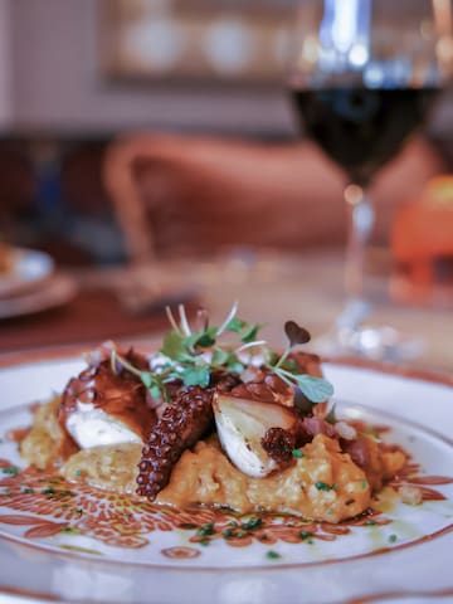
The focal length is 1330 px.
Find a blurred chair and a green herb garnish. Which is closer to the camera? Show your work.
Blurred chair: pixel (240, 194), depth ≈ 162.6 cm
Green herb garnish: pixel (219, 356), depth ≈ 60.5 cm
Depths: 60.5 < 162.6
Closer to the camera: green herb garnish
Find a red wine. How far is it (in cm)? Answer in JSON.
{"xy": [361, 123], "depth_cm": 86.2}
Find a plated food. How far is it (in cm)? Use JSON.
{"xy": [213, 427], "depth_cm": 58.6}
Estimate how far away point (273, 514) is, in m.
0.553
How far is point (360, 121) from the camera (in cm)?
86.1
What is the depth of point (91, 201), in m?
1.719
